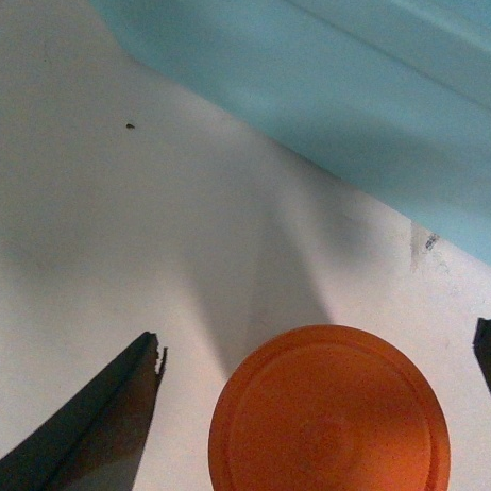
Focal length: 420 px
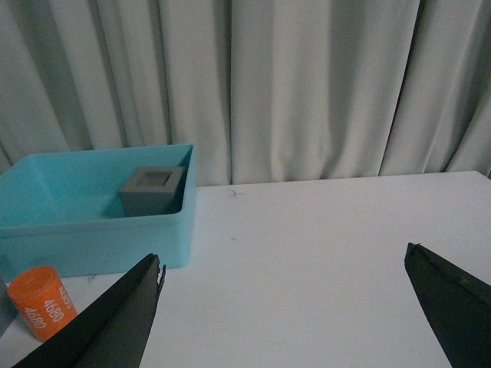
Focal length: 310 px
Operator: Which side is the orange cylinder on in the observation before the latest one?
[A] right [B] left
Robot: A
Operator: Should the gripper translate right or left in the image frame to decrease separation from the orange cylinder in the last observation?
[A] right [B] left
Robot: B
